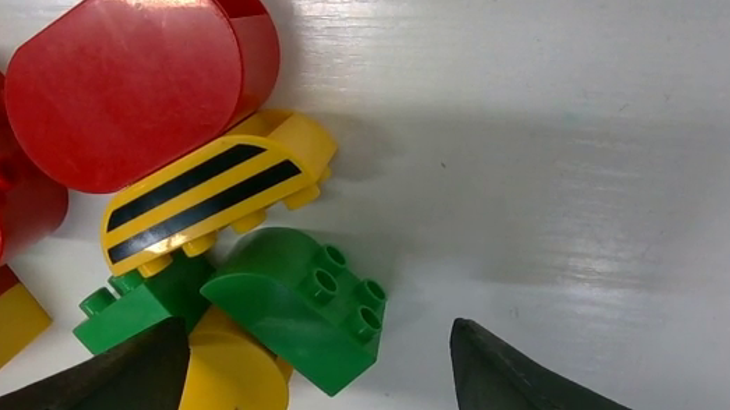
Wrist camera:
Q1. If the photo were flipped upside down, which of the striped yellow wedge or the green rounded lego at <299, 307> would end up nearer the bottom edge?
A1. the striped yellow wedge

Q2. Consider two statements: the green rounded lego at <299, 307> is to the right of the green brick at <131, 310>, and the green rounded lego at <299, 307> is to the left of the green brick at <131, 310>. Which statement holds, the first claim or the second claim?
A2. the first claim

Q3. Drawing a vertical line through the green brick at <131, 310>, how many of the green rounded lego at <299, 307> and the green brick at <131, 310> lie strictly to its left in the picture: one or none?
A3. none

Q4. If each object's y is its pixel distance from the top edge of the image, which is farther from zero, the green rounded lego at <299, 307> or the striped yellow wedge?
A4. the green rounded lego

Q5. Moving the striped yellow wedge away from the photo's centre by pulling: which side is the puller on, left or right?
A5. left

Q6. Turning the image 90 degrees counterclockwise, in which half would the striped yellow wedge land, bottom or top?
A6. bottom

